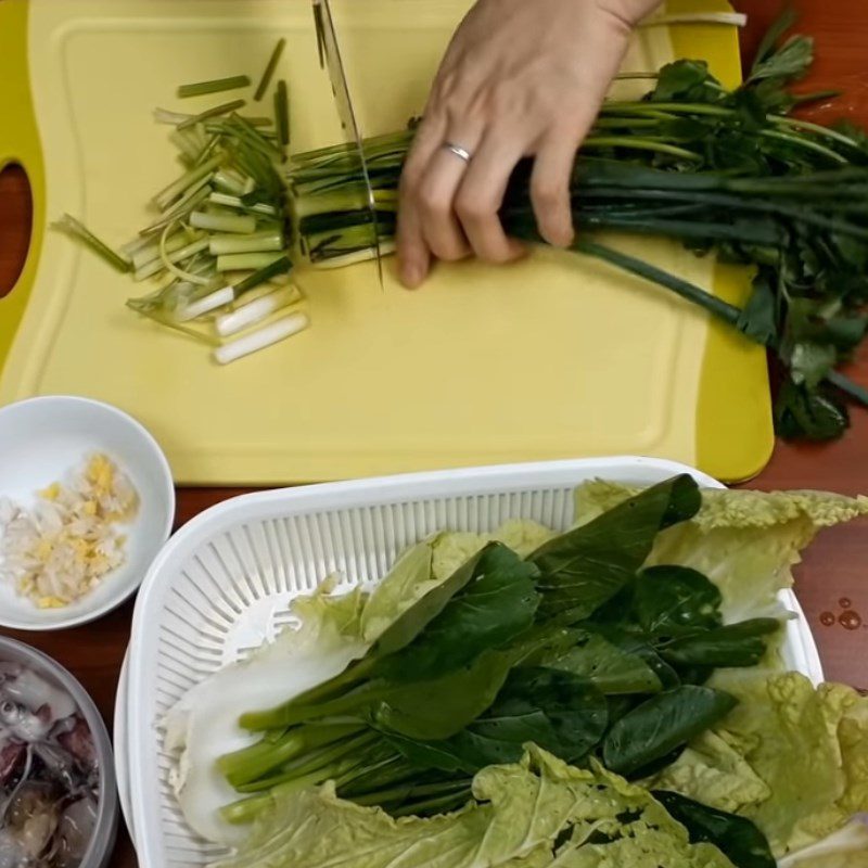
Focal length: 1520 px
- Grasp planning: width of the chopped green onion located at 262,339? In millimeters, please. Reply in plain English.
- Just about 12 mm.
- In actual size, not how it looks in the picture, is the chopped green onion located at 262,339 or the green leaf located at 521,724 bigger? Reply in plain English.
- bigger is the green leaf
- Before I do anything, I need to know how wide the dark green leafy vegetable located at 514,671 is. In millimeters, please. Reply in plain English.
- Close to 113 mm.
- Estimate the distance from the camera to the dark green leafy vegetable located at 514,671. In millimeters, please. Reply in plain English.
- 759 mm.
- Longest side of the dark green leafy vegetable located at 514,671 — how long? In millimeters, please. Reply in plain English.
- Somewhere around 262 mm.
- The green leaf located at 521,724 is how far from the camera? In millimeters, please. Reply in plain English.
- I'd estimate 750 mm.
